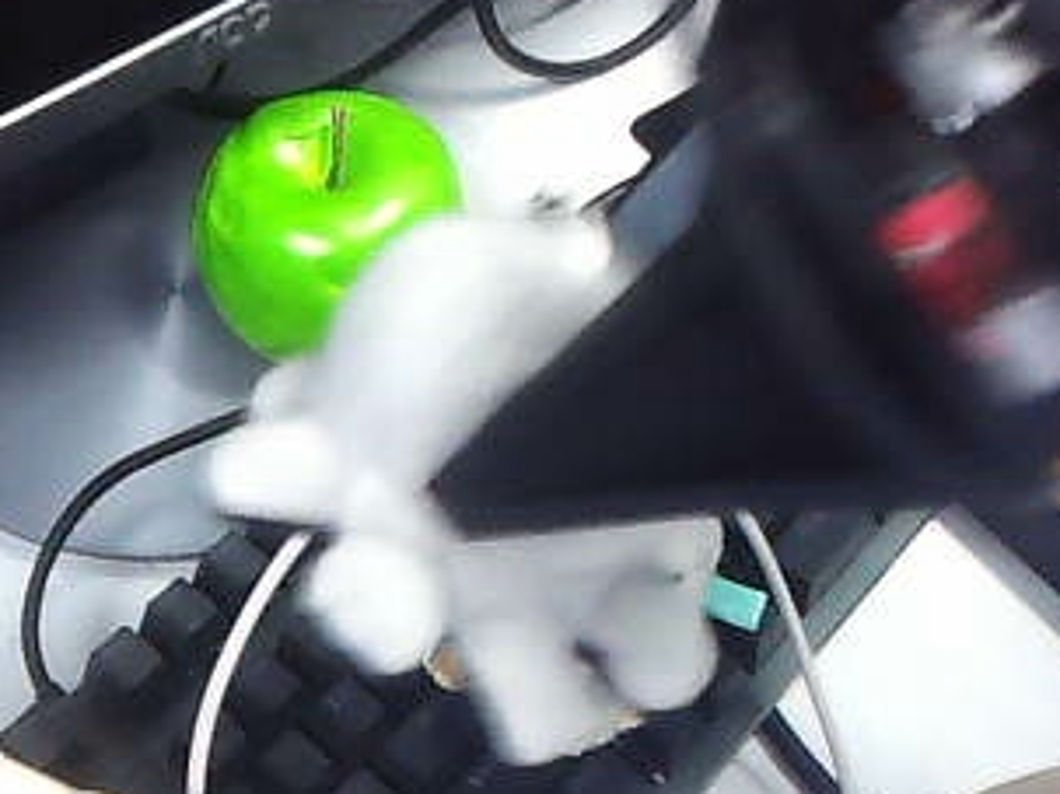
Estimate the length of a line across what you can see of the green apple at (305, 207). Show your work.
Physical span ~ 7.8 cm
Opposite edges: (214, 299), (405, 108)
Apparent span = sqrt((405 - 214)**2 + (299 - 108)**2) = 270 px
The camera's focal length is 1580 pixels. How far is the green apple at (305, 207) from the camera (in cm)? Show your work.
Distance from the camera = focal length * physical span / apparent span = 1580 * 7.8 / 270 = 45.6 cm
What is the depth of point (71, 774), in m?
0.377
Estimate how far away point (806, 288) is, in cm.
18.4
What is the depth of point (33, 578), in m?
0.414
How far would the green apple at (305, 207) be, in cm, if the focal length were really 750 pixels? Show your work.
Distance from the camera = focal length * physical span / apparent span = 750 * 7.8 / 270 = 21.7 cm
